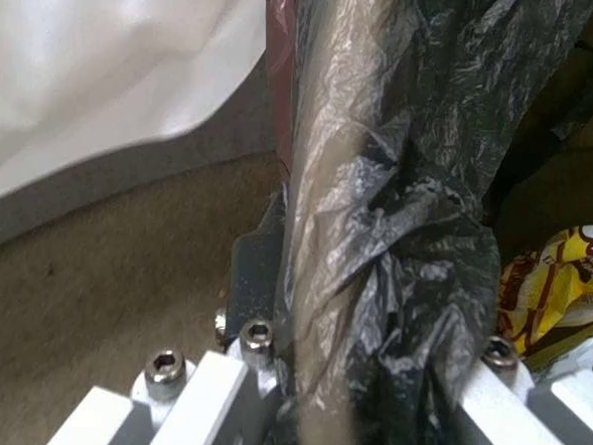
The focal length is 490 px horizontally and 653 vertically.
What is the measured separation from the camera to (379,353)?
87 mm

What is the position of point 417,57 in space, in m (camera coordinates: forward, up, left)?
(0.097, 0.024, -0.024)

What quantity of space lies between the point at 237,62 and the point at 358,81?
16.3cm

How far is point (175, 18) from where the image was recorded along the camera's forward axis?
209mm

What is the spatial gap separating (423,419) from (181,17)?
6.70 inches

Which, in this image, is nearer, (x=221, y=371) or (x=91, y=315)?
(x=221, y=371)

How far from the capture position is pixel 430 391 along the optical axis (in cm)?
8.7

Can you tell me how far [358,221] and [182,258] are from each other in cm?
42.9

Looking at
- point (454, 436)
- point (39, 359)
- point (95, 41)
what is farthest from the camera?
point (39, 359)

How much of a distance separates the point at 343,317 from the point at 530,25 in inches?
2.75

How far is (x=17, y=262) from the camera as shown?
495 millimetres

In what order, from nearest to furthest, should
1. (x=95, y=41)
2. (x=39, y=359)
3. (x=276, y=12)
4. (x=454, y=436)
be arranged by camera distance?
(x=454, y=436) → (x=276, y=12) → (x=95, y=41) → (x=39, y=359)

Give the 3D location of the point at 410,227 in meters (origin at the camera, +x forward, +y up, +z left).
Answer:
(0.091, 0.000, -0.021)

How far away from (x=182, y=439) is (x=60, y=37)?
6.84 inches

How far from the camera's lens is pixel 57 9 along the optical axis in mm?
195

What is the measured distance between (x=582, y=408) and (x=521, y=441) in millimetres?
14

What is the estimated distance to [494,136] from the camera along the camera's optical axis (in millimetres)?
116

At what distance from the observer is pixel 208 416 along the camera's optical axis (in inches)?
3.20

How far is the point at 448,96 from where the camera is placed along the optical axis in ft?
0.352

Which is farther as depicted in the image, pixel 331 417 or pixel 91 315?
pixel 91 315

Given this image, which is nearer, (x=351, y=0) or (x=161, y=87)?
(x=351, y=0)

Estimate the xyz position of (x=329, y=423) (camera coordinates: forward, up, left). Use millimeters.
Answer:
(87, -26, -6)

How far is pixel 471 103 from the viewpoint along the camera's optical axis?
0.110 meters
